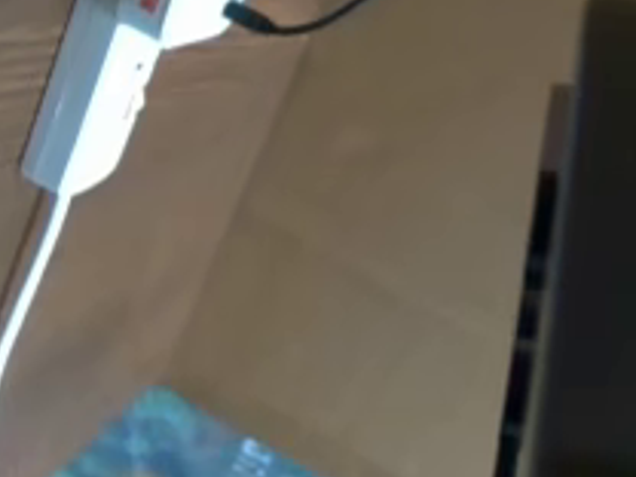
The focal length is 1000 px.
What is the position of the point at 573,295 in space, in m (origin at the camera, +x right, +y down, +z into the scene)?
(0.020, 0.004, 0.074)

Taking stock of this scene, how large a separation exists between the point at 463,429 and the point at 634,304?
0.90m

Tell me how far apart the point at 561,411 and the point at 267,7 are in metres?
0.69

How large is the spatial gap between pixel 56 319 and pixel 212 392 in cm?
35.5

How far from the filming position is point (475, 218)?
880 millimetres

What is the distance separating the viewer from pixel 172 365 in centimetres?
102.5

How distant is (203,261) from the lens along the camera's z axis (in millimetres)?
944

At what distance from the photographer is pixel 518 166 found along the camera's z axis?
855 millimetres

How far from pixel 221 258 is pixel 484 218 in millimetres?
256

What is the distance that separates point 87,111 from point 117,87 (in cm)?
2.0

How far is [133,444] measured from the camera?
3.541 feet

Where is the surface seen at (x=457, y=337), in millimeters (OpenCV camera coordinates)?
(130, 92, 917)

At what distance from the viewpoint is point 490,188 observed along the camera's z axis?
2.847 ft

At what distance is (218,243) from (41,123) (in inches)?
17.73

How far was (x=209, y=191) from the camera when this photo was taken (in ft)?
2.79

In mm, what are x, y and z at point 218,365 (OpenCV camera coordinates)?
(-90, 123, 1009)

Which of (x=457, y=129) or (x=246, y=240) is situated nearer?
(x=457, y=129)

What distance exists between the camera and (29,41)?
0.48 meters

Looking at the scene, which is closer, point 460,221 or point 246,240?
point 460,221

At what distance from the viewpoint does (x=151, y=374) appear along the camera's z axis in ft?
3.21
